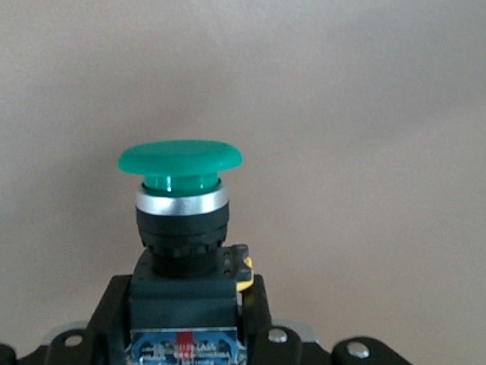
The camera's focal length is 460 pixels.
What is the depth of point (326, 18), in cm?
28.1
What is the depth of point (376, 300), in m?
0.329
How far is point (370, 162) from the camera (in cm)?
30.4
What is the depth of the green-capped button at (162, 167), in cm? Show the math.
Real size ≈ 3.5 cm
Endpoints: (119, 167), (232, 167)
Size in pixels = 232 - 119 = 113 px
Distance from the camera = focal length * real size / size in pixels = 460 * 3.5 / 113 = 14.2 cm
